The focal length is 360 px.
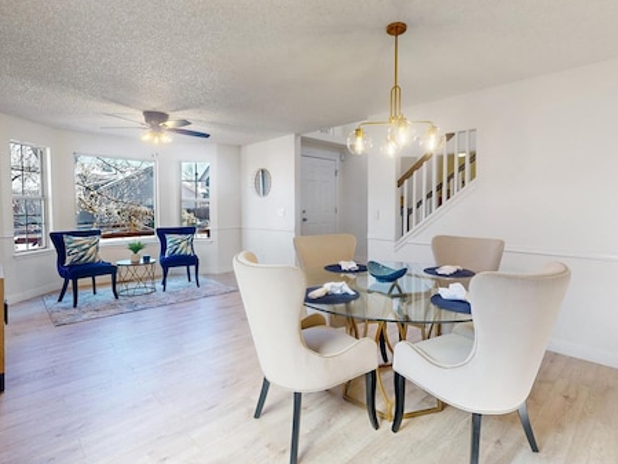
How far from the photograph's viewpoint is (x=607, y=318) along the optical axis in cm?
263

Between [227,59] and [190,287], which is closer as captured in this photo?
[227,59]

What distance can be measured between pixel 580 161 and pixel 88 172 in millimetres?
6169

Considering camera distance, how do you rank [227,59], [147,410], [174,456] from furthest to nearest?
[227,59] > [147,410] > [174,456]

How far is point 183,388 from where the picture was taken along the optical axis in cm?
244

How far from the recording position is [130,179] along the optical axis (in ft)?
19.5

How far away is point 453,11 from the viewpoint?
1.96m

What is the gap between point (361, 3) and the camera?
190cm

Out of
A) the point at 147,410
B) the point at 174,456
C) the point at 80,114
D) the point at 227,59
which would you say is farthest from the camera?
the point at 80,114

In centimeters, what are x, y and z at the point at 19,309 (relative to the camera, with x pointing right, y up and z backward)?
(-328, -88, -432)

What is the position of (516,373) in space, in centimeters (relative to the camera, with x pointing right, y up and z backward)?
(87, -59, -144)

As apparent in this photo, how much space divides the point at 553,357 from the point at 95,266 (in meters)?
5.00

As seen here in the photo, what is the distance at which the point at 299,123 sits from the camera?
4.71 metres

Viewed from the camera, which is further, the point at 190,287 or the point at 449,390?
the point at 190,287

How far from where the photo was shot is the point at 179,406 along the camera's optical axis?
223cm

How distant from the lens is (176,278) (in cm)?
592

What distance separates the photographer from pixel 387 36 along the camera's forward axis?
226 centimetres

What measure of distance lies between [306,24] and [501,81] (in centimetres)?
194

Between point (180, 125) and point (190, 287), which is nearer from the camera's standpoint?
point (180, 125)

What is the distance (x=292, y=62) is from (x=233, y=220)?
420 cm

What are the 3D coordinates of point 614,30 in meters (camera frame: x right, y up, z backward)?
(1.93, 1.27, -2.12)

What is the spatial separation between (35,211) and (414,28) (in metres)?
5.29

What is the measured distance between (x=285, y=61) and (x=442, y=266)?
2.01m
